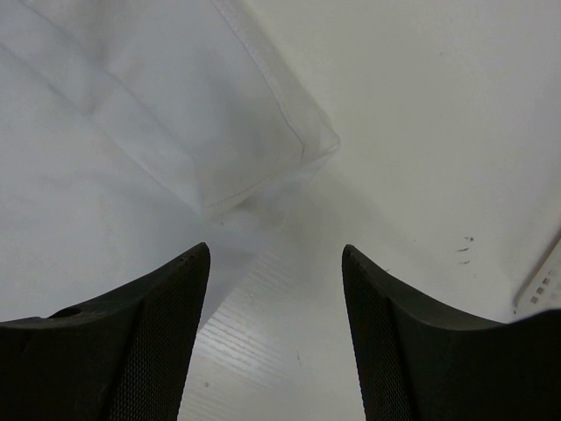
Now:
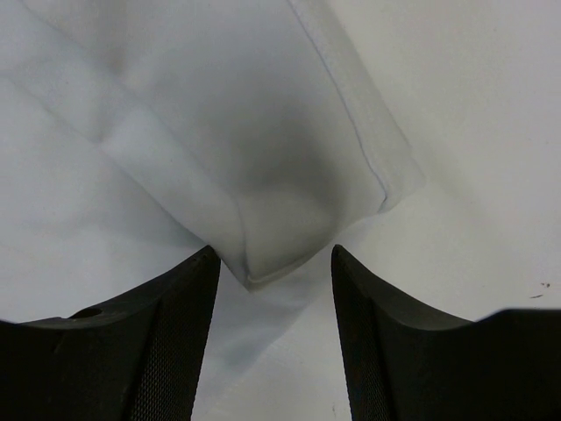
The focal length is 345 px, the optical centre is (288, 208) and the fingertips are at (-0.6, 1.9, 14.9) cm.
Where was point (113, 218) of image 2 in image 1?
[101, 175]
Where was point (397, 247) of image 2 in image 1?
[332, 201]
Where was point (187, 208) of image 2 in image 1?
[159, 165]
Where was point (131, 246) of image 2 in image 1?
[116, 198]
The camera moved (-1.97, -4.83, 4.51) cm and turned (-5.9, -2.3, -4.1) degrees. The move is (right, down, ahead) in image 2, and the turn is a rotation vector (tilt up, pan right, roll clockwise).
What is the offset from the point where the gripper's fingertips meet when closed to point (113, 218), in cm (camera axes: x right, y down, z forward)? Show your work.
Match in image 1: (101, 175)
Lens distortion: small
With the camera's turn undone = (101, 175) rotated by (5.9, 2.3, 4.1) degrees = (120, 127)
Disparity in y = 127 - 218 = -91 px
Pixels from centre = 127 - 208 = -81 px
Depth = (focal length * move down - pixels from centre * move ahead) / disparity = (345 * (-4.83) - (-81) * 4.51) / (-91) = (-1666.35 - (-365.31)) / (-91) = -1301.04 / (-91) = 14.3 cm
Right of the camera = (x - centre x) * depth / focal length = (113 - 288) * 14.3 / 345 = -7.3 cm
Down from the camera = (y - centre y) * depth / focal length = (218 - 208) * 14.3 / 345 = 0.4 cm
Offset = (right, down, depth) - fingertips = (-7.3, 0.4, 14.3) - (-0.6, 1.9, 14.9) = (-6.7, -1.5, -0.6) cm
Is that point where the fingertips would close? no
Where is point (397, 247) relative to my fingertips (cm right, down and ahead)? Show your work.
Match in image 1: (332, 201)
Lens distortion: small
With the camera's turn undone = (332, 201) rotated by (5.9, 2.3, 4.1) degrees = (348, 169)
Disparity in y = 169 - 247 = -78 px
Pixels from centre = 169 - 208 = -39 px
Depth = (focal length * move down - pixels from centre * move ahead) / disparity = (345 * (-4.83) - (-39) * 4.51) / (-78) = (-1666.35 - (-175.89)) / (-78) = -1490.46 / (-78) = 19.1 cm
Right of the camera = (x - centre x) * depth / focal length = (397 - 288) * 19.1 / 345 = 6.0 cm
Down from the camera = (y - centre y) * depth / focal length = (247 - 208) * 19.1 / 345 = 2.2 cm
Offset = (right, down, depth) - fingertips = (6.0, 2.2, 19.1) - (-0.6, 1.9, 14.9) = (6.6, 0.3, 4.2) cm
Is that point where the fingertips would close? no
